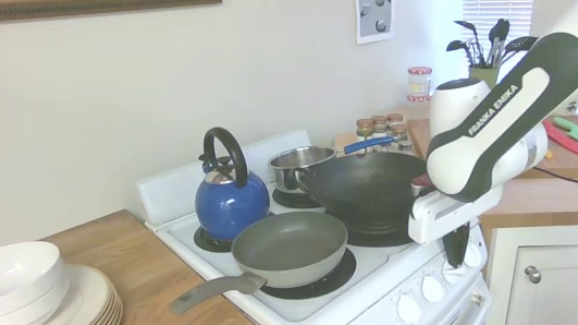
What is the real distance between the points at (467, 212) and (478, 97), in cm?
21.8
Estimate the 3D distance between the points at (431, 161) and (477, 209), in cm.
23.6
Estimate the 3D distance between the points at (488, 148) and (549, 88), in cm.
9.7
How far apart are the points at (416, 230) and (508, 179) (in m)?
0.181
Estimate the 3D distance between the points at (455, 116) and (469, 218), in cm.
21.1
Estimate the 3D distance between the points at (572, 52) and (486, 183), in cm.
18.2
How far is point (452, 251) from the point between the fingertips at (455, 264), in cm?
4.3
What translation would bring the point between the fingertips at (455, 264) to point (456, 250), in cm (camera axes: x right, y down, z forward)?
-0.9, -3.3, -3.2
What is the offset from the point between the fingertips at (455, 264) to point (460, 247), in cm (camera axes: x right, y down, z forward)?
0.0, -3.8, -2.8
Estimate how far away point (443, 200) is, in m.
0.697
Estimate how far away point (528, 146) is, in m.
0.568
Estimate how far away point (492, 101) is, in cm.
48.6
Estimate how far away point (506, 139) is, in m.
0.485
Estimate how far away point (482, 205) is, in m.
0.757
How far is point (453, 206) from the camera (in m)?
0.719
